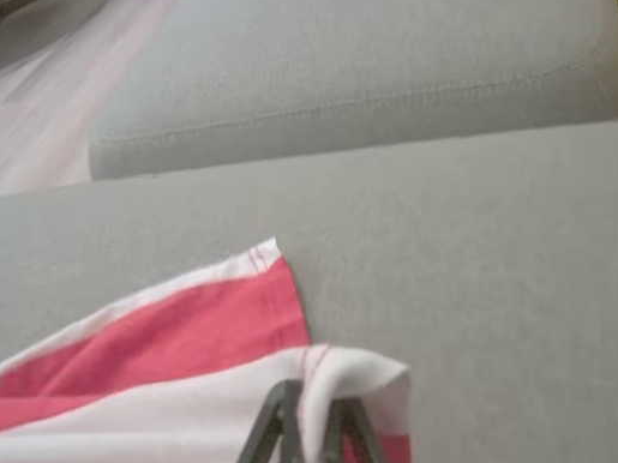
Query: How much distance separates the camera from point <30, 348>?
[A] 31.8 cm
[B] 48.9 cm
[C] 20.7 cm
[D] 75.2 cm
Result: A
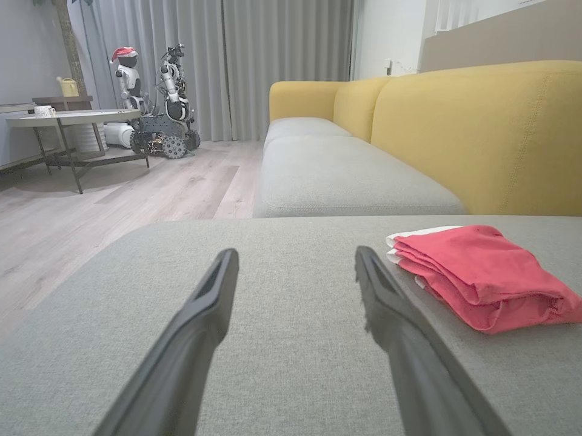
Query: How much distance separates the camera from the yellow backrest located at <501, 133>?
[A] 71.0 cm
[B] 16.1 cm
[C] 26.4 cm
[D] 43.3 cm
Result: A
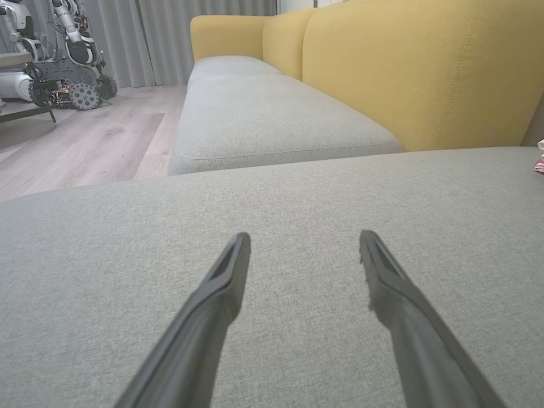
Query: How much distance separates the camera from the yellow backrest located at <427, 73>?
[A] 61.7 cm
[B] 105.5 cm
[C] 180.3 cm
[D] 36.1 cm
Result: A
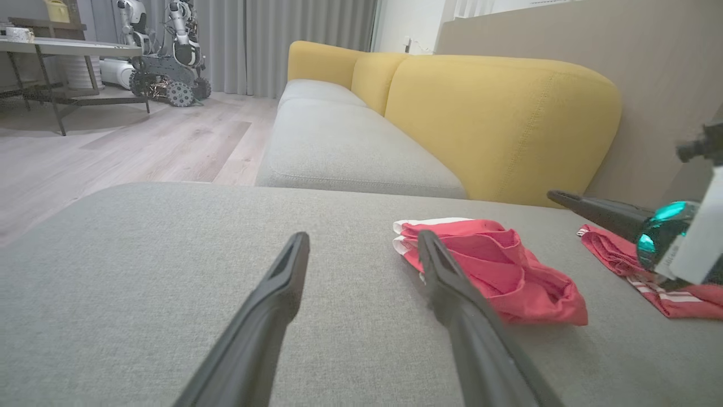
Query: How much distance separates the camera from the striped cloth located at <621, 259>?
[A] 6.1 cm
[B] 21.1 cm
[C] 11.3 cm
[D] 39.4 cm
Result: D
